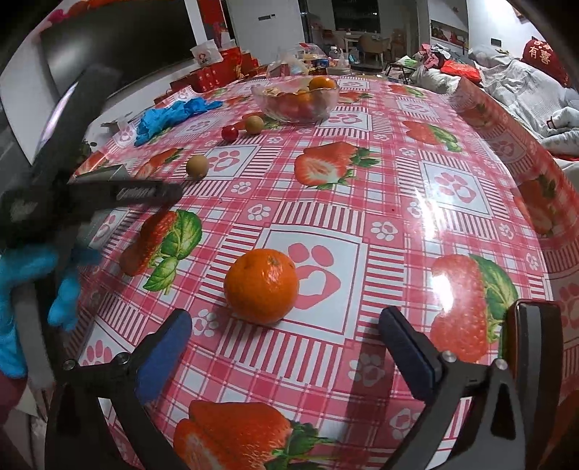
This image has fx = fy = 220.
### For this image, determine the depth of the spot at pixel <292, 418>.
0.085 m

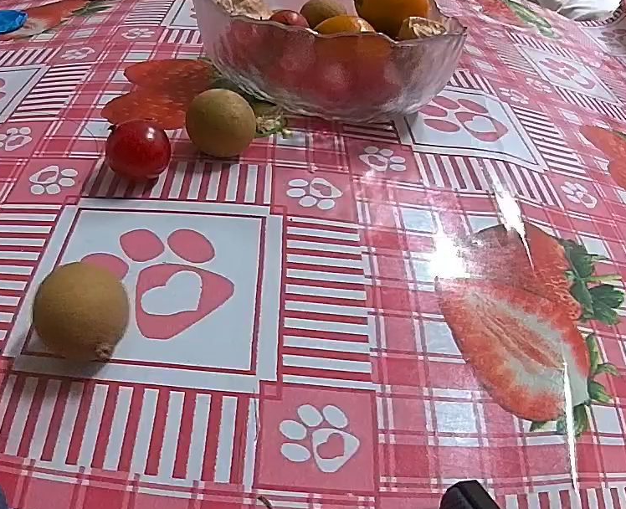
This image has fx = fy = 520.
### For this image, determine the depth of the spot at pixel <6, 370>.
0.118 m

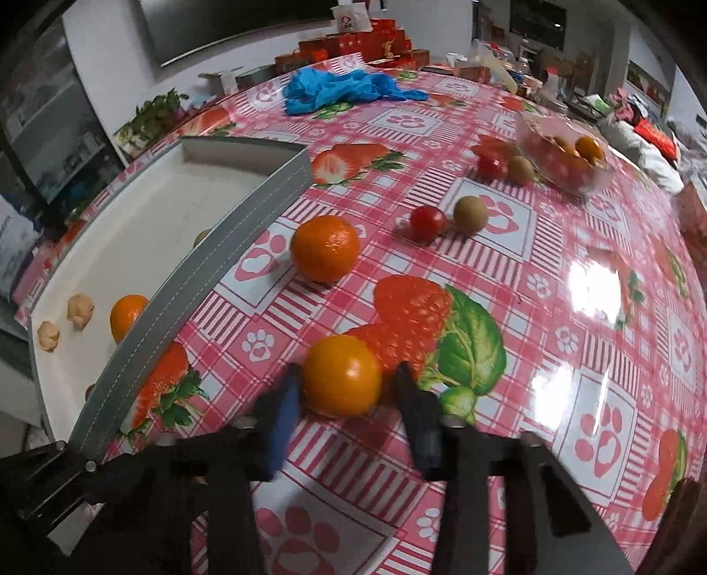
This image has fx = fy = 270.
### For this image, determine the depth of the spot at pixel <443, 182>.
0.198 m

